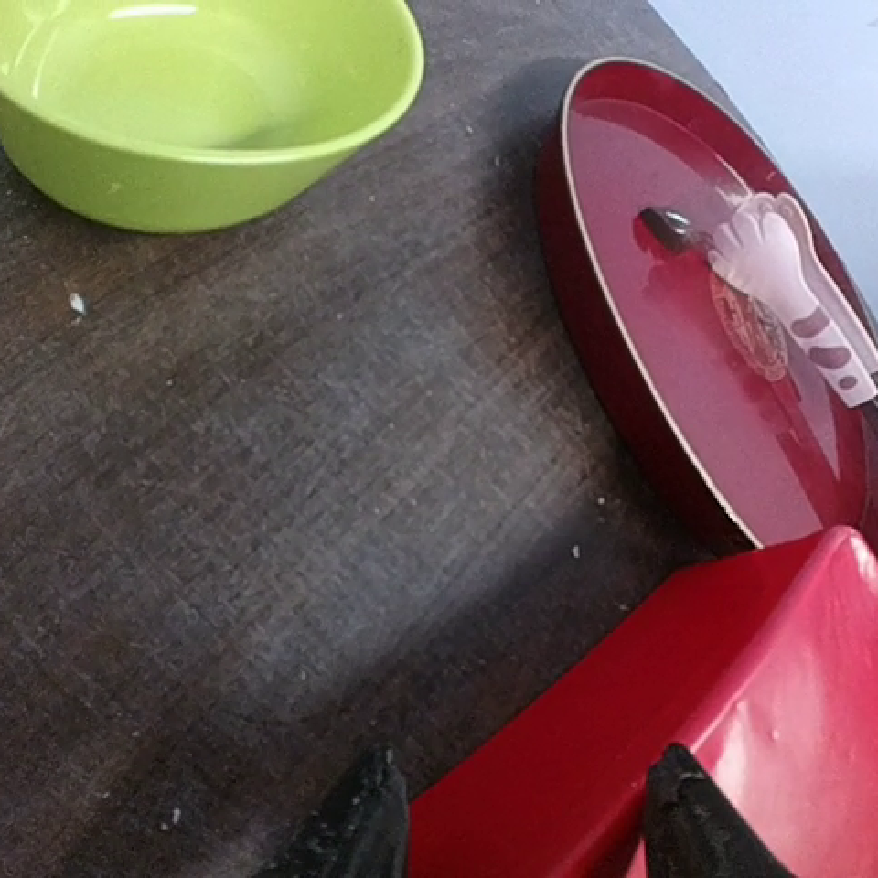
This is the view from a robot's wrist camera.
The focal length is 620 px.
Query: Because of the round red tray at pixel (732, 421), which side of the frame is the risky lane, left or right?
Result: right
Query: If the round red tray at pixel (732, 421) were pushed directly away from the centre of the photo, which way would it move in the image, right or left?
Result: right
Query: Dragging the green bowl at pixel (160, 117) to the left in the image: toward the centre or away from the centre?
Result: away from the centre
